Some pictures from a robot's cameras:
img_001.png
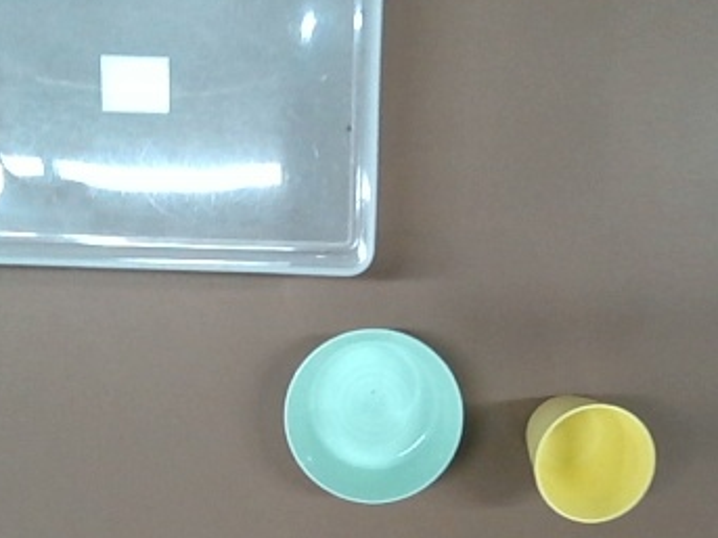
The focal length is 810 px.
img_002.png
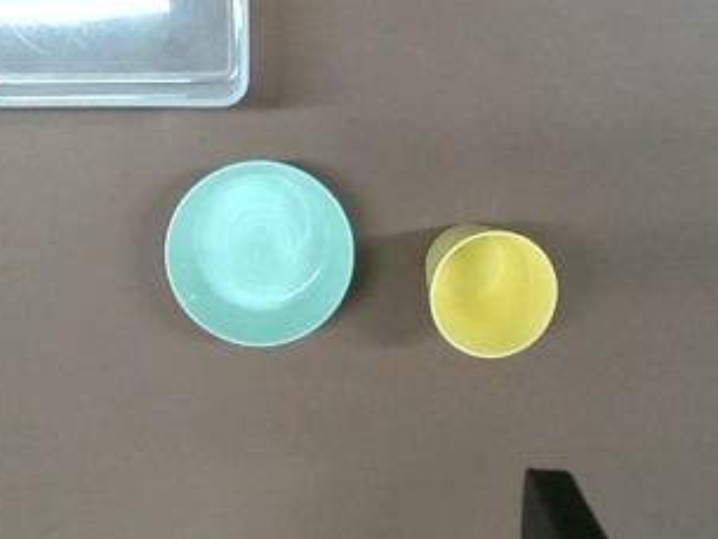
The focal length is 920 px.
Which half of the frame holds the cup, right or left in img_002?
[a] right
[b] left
[a]
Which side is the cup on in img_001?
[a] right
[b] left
[a]
